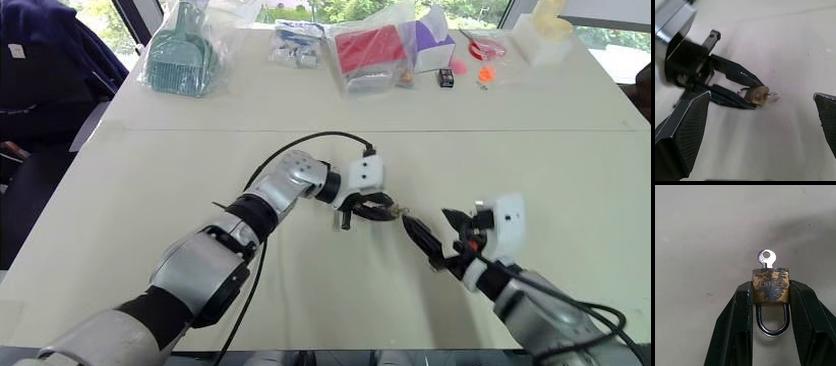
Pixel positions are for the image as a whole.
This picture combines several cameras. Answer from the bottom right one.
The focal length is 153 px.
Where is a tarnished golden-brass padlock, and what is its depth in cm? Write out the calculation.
Location: (771, 283)
Edge pixels: (752, 284), (789, 284)
Size in the image = 789 - 752 = 37 px
Real size: about 2.2 cm
Depth = focal length * real size / size in the image = 153 * 2.2 / 37 = 9.1 cm
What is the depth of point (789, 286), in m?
0.091
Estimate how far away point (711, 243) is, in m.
0.132
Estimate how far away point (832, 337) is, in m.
0.057
